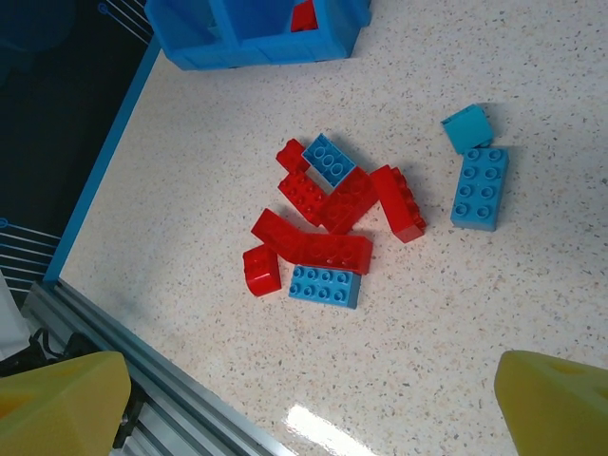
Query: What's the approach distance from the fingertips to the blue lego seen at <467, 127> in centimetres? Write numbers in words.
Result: twenty-four centimetres
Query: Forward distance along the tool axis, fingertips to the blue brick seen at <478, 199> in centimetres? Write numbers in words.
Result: twenty centimetres
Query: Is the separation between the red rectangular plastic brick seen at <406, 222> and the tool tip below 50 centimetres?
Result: yes
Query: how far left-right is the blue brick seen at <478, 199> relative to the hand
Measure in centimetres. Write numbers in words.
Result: thirteen centimetres right
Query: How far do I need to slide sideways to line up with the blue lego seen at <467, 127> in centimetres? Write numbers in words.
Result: thirteen centimetres right
